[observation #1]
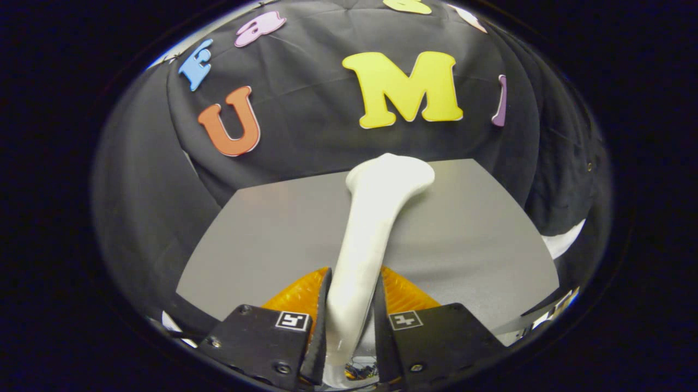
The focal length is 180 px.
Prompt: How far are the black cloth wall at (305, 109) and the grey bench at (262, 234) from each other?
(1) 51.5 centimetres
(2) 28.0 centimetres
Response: 1

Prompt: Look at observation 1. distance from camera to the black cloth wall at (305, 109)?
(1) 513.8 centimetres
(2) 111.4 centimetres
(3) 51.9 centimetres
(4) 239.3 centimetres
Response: 3

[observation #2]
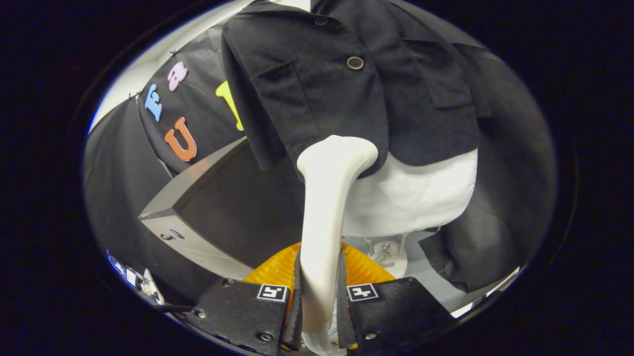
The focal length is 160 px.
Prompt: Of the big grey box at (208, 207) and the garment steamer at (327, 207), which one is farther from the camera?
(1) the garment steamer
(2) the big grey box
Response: 2

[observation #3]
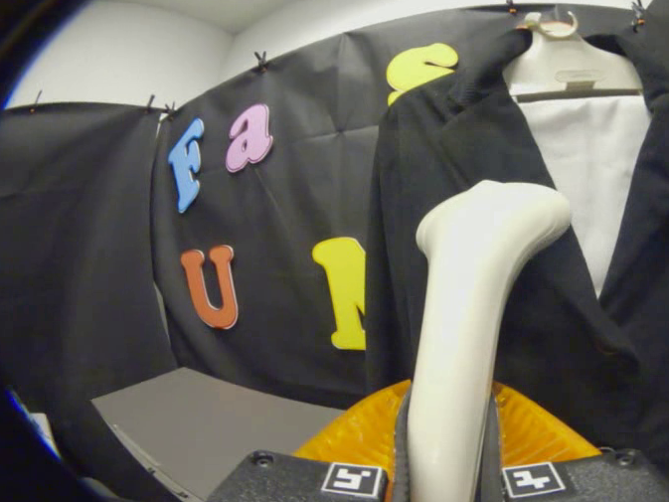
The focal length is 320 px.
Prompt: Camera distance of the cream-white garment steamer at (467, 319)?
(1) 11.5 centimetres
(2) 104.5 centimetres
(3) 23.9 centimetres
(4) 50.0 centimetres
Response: 1

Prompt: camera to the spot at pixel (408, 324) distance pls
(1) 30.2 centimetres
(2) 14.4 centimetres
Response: 1

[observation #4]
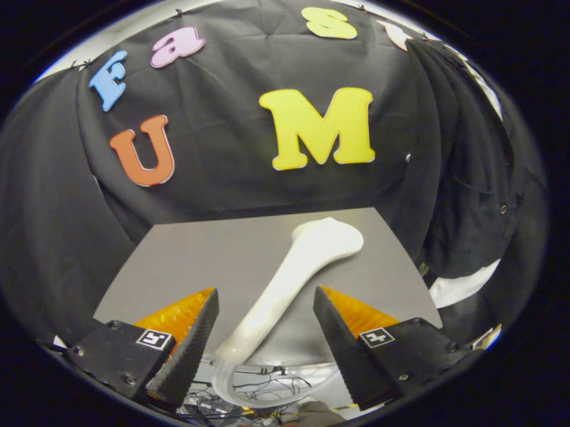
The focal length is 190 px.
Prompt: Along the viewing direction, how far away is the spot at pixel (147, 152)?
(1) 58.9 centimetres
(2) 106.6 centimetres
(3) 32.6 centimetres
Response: 1

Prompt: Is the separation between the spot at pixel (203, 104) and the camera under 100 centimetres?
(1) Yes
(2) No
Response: 1

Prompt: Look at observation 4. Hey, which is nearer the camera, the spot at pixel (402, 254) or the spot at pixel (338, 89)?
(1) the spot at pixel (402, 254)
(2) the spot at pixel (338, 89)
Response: 1

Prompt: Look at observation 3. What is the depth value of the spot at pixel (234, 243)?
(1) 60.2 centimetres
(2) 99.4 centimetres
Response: 2

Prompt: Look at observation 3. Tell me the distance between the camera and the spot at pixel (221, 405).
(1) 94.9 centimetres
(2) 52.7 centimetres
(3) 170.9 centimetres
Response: 2

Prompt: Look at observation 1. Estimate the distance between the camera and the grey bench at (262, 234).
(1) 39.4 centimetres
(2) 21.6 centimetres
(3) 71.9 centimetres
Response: 2

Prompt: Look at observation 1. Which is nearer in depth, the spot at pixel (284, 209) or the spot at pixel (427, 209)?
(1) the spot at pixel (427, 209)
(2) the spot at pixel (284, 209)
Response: 1

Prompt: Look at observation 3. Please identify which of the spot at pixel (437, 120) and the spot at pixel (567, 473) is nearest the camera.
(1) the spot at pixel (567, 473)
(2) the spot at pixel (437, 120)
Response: 1

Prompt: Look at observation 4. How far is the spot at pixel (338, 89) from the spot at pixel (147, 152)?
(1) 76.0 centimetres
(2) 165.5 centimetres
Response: 1

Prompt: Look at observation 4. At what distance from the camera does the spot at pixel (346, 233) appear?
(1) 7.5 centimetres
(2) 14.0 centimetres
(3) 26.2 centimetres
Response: 3

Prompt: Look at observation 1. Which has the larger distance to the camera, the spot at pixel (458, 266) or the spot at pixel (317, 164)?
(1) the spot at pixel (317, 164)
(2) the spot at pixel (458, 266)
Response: 1

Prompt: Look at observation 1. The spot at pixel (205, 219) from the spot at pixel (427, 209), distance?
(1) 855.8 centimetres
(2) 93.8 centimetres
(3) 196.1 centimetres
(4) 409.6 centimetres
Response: 2

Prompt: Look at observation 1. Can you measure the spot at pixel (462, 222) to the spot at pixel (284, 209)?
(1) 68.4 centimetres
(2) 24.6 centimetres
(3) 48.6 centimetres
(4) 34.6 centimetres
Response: 2

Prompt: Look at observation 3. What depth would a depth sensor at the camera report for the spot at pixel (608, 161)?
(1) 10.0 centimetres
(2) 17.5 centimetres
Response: 2

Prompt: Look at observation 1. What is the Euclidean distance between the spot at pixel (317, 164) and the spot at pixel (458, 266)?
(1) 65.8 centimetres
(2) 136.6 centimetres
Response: 1

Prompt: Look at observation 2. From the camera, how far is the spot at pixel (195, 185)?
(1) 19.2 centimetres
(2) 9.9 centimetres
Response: 1

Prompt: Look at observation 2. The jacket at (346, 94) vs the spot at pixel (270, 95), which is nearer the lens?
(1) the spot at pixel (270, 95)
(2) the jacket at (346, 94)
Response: 2

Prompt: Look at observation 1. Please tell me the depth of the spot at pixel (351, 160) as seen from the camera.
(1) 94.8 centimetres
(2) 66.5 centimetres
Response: 2

